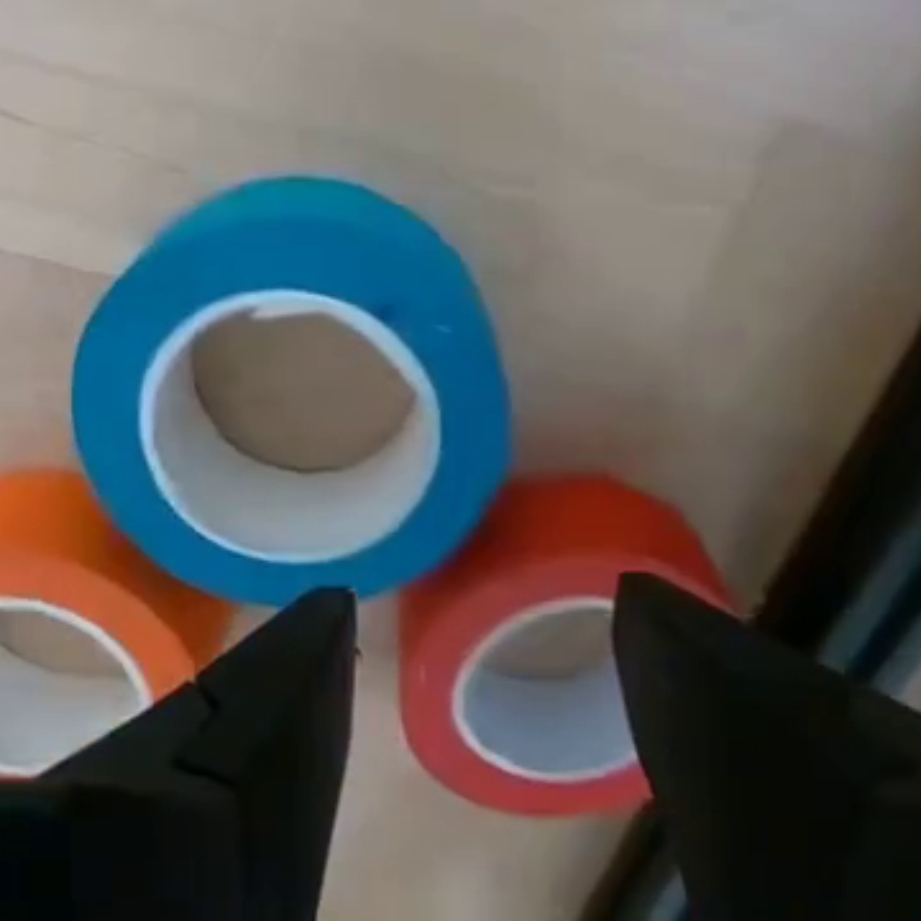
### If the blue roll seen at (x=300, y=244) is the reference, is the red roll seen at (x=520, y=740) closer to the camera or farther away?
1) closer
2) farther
2

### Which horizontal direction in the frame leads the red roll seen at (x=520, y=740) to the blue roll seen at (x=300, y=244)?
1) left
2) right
1

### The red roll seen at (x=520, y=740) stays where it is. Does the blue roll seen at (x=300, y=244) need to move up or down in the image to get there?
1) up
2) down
2

